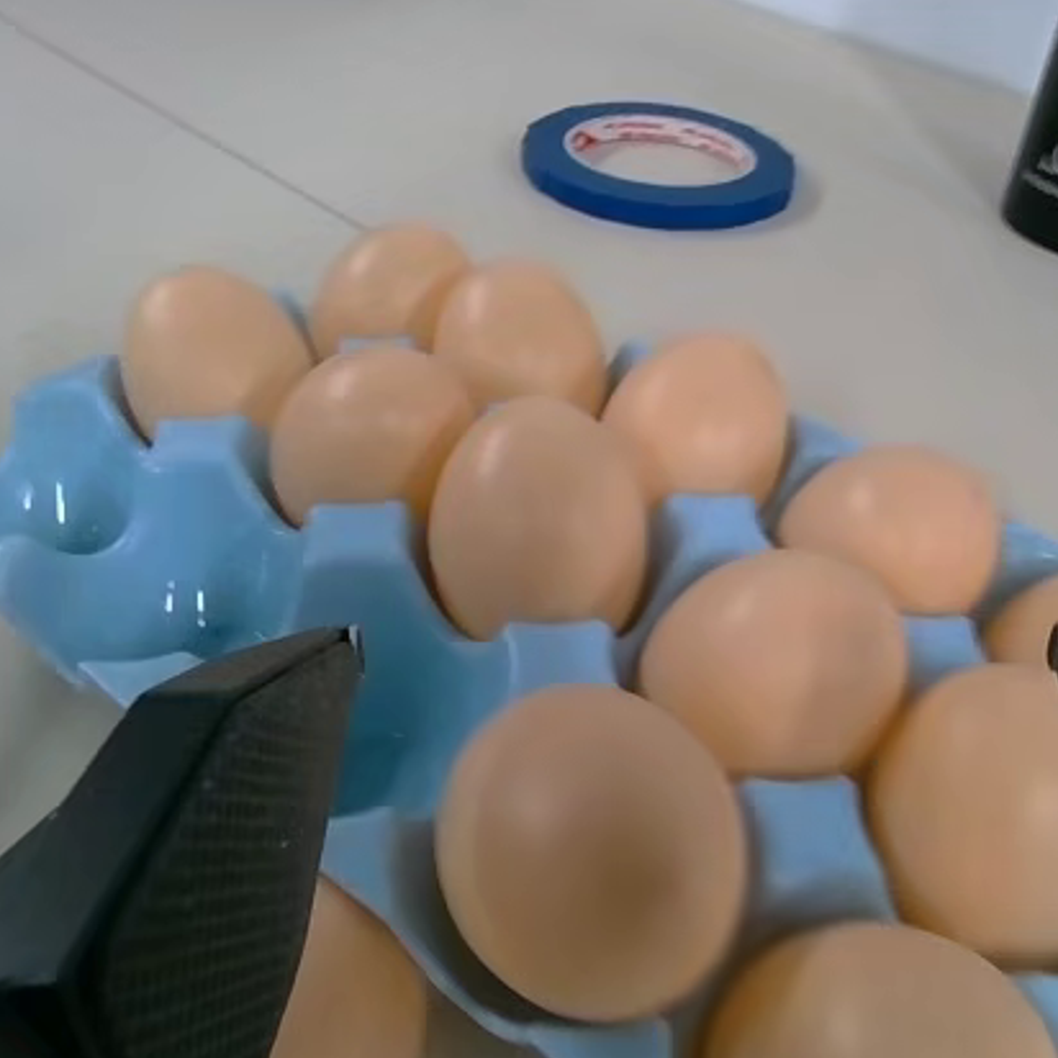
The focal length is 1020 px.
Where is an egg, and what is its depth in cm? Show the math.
Position in the image: (591, 853)
Opposite edges: (475, 737), (711, 973)
Apparent size = √((711 - 475)² + (973 - 737)²) = 334 px
True size ≈ 4.5 cm
Depth = focal length · true size / apparent size = 1020 · 4.5 / 334 = 13.7 cm
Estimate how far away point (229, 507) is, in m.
0.198
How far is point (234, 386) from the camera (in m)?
0.217
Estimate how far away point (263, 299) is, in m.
0.230
